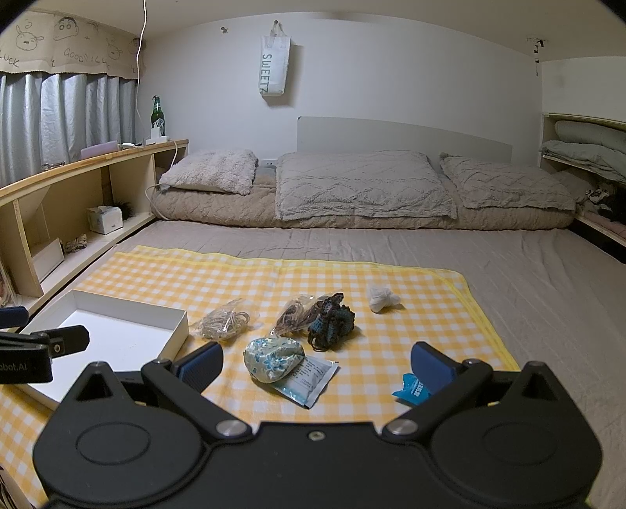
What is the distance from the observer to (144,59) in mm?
1022

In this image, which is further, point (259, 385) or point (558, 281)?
point (558, 281)

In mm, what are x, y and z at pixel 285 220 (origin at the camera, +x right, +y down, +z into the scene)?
(-124, -184, 1021)

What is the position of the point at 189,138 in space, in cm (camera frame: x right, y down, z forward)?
(-66.3, -67.9, 125.4)

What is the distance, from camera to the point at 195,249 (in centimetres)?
83.0

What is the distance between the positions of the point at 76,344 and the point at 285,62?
1.303 meters

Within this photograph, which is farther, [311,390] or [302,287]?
[302,287]

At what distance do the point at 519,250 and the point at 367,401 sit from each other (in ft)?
2.798

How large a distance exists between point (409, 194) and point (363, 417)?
2.938 ft

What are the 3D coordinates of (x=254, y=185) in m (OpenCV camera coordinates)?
(-0.264, -0.345, 1.108)

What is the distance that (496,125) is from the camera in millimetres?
1204

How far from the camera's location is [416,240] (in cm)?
94.2

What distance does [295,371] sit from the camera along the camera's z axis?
40.0 cm

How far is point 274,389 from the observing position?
39.6 cm

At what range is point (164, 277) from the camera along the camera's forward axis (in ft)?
2.194

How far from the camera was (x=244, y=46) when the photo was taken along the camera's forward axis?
1047mm

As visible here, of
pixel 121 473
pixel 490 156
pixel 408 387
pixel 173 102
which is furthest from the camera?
pixel 490 156

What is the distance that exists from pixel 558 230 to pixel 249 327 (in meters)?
1.402

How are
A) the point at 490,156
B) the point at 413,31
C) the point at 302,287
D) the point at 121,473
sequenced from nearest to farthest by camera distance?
the point at 121,473, the point at 302,287, the point at 413,31, the point at 490,156

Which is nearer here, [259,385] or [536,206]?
[259,385]

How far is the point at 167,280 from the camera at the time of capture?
657 millimetres

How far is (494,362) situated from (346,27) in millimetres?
1451

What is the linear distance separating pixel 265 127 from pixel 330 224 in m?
0.631
